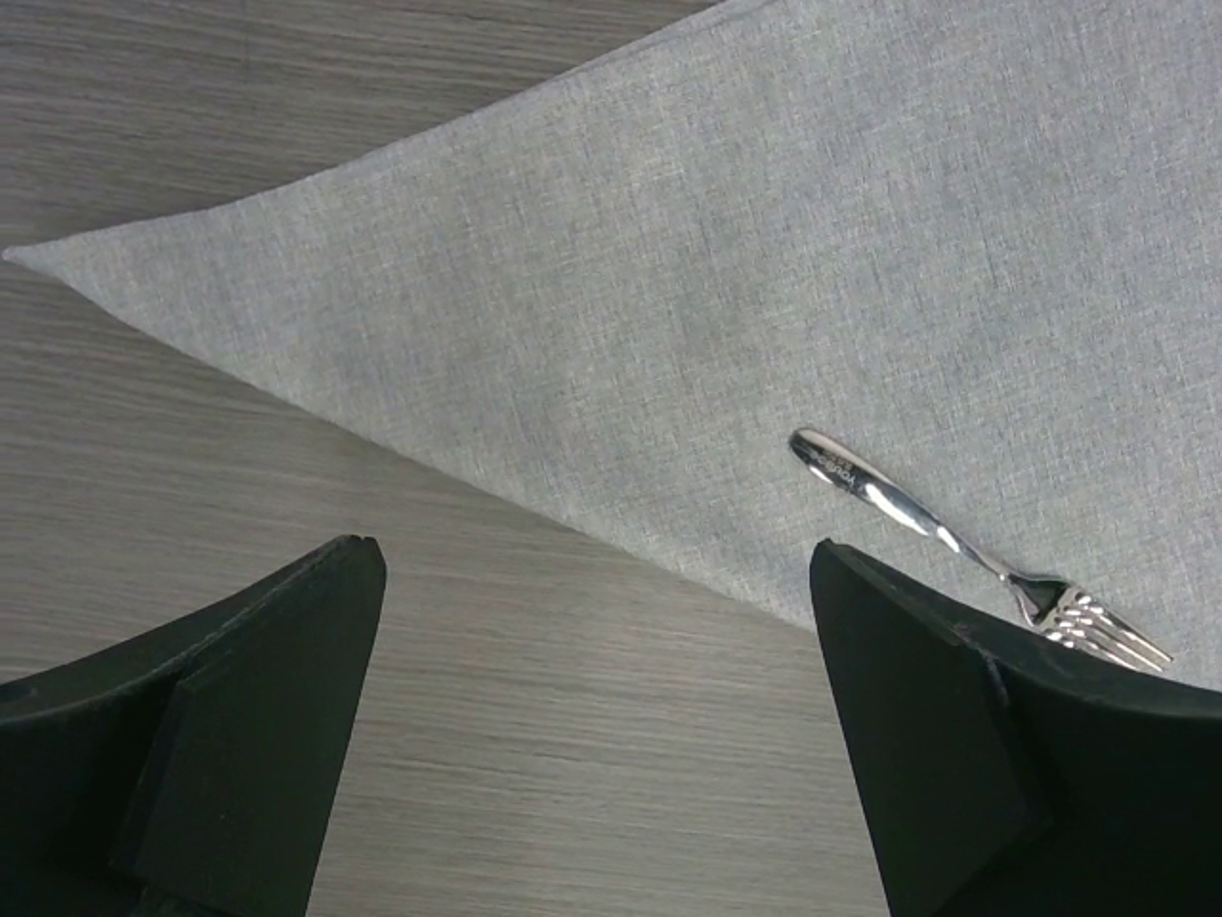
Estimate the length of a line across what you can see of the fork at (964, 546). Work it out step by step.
Real size ≈ 16.7 cm
Opposite edges: (795, 433), (1149, 669)
Size in the image = sqrt((1149 - 795)^2 + (669 - 433)^2) = 425 px
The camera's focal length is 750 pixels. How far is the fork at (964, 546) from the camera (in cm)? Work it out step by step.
Distance from the camera = focal length * real size / size in the image = 750 * 16.7 / 425 = 29.5 cm
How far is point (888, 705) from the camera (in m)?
0.110
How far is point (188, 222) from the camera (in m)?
0.265
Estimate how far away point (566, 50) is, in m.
0.269
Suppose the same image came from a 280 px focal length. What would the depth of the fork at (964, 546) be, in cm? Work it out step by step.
Distance from the camera = focal length * real size / size in the image = 280 * 16.7 / 425 = 11.0 cm
